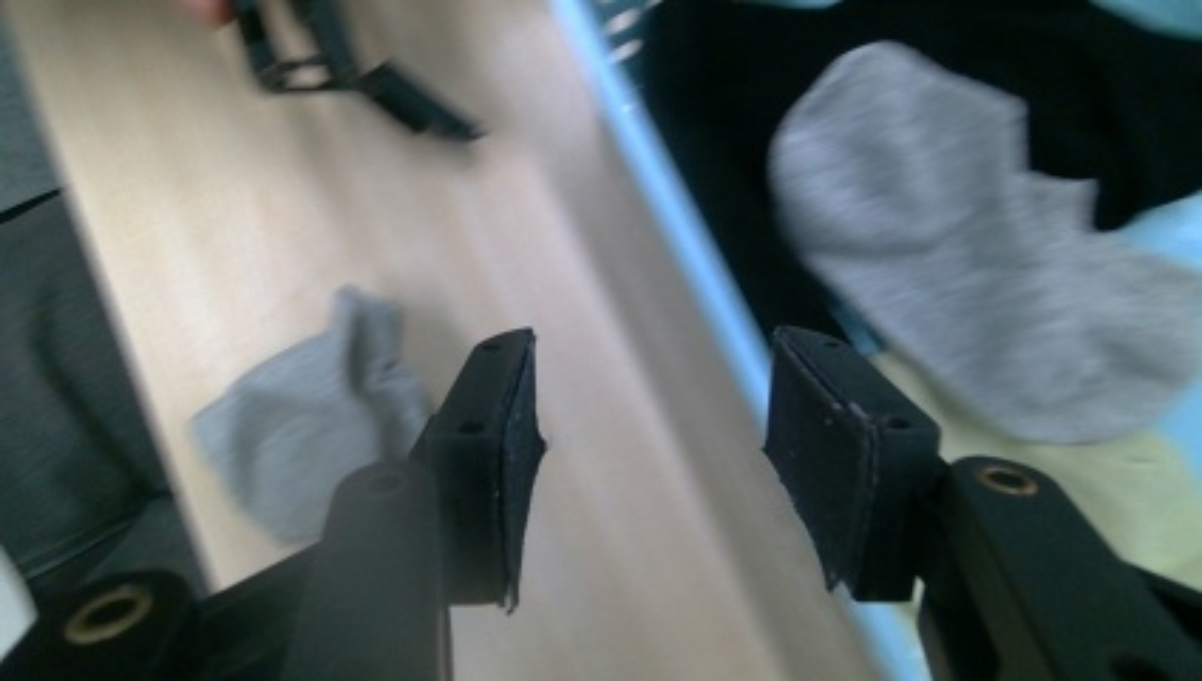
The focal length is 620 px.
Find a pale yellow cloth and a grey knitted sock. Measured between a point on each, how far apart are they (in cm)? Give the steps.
Pale yellow cloth: pixel (1129, 480), depth: about 19.0 cm
Grey knitted sock: pixel (1036, 316), depth: about 18.2 cm
Difference across the image: about 6.1 cm
Depth difference = 19.0 - 18.2 = 0.8 cm
Total distance = sqrt(difference across the image^2 + depth difference^2) = sqrt(6.1^2 + 0.8^2) = 6.2 cm
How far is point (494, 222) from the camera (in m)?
0.230
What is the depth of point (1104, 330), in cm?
18.0
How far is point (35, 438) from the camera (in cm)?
31.0
